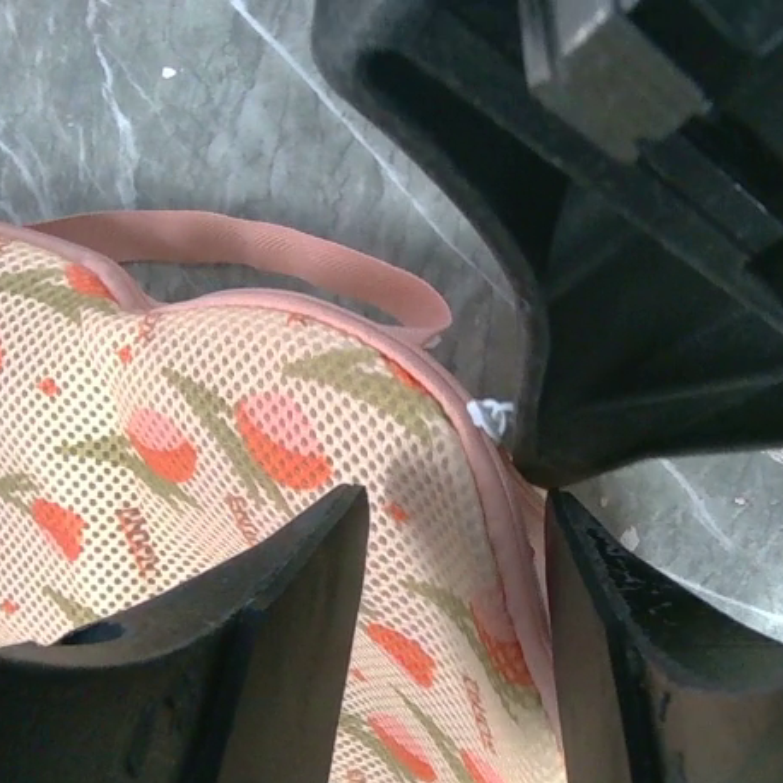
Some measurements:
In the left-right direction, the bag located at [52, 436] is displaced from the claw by 10.8 centimetres left.
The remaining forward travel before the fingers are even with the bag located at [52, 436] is 3.5 centimetres.
